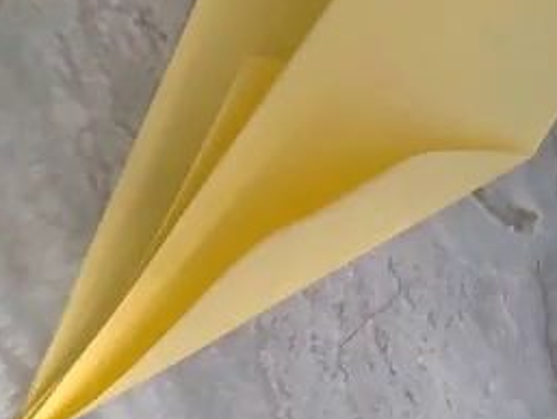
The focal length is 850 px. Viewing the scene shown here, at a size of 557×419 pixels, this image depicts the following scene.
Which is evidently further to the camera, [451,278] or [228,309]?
[451,278]

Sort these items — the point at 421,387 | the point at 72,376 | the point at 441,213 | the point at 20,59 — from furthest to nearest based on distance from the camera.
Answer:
the point at 421,387
the point at 441,213
the point at 72,376
the point at 20,59

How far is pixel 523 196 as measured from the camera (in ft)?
0.682

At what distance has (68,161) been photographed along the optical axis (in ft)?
0.483

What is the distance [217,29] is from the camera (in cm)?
15.0

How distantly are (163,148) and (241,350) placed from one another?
0.054 m

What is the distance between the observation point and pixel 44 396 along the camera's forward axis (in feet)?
0.543

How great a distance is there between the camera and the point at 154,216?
16.0 centimetres

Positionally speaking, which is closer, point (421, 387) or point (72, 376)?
point (72, 376)

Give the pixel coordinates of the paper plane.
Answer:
(393,66)

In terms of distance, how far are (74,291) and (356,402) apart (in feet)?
0.271

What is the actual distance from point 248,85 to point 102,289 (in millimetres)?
48

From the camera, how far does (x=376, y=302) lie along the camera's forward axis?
200 mm

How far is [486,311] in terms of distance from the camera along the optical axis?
0.719ft

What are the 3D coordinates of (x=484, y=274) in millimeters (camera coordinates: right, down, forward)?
(48, 15, 213)

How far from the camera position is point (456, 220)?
201 mm

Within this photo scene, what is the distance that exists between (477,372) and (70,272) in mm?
117

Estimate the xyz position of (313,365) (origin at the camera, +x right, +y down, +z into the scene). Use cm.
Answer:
(0.7, 3.6, 19.9)
